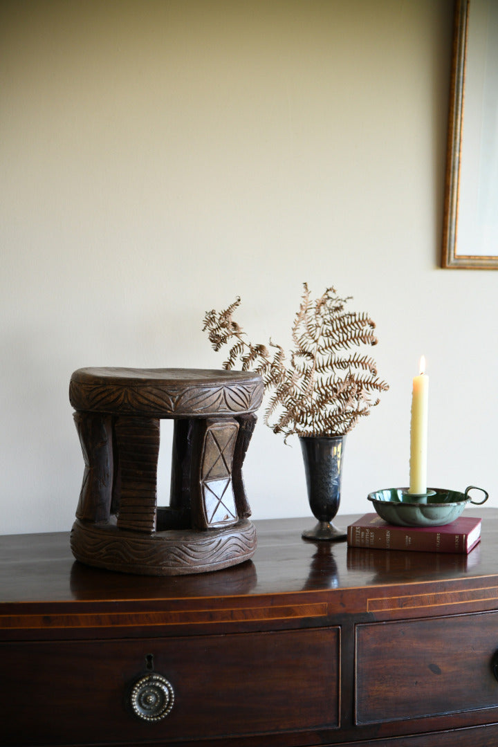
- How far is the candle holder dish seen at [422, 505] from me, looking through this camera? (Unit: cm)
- 153.1cm
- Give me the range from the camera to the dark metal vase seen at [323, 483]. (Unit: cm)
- 160.0cm
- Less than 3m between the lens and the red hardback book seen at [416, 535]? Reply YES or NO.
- YES
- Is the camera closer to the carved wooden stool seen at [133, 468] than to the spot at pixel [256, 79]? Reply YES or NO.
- YES
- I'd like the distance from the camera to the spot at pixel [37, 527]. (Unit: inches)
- 67.3in
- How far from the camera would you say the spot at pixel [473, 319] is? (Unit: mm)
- 1872mm
